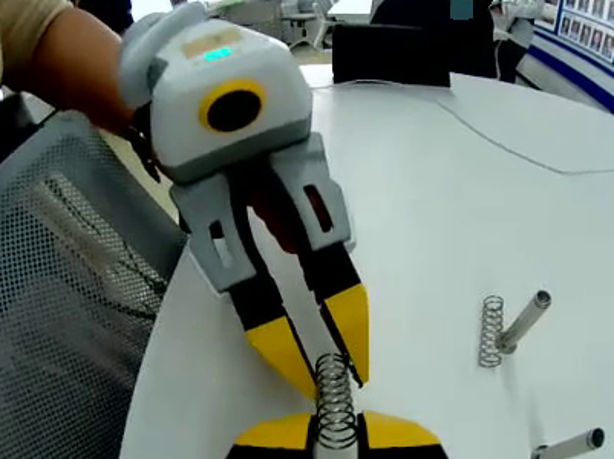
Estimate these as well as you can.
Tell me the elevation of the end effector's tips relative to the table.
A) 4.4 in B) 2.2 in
B
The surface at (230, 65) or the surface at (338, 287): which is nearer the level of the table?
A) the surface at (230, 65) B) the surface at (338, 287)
B
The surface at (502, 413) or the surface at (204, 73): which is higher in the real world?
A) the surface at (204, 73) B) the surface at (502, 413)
A
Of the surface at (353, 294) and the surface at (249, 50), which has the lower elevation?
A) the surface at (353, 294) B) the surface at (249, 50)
A
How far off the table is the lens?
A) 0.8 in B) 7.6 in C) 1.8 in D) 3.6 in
B
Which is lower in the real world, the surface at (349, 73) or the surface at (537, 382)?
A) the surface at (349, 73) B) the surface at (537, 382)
B
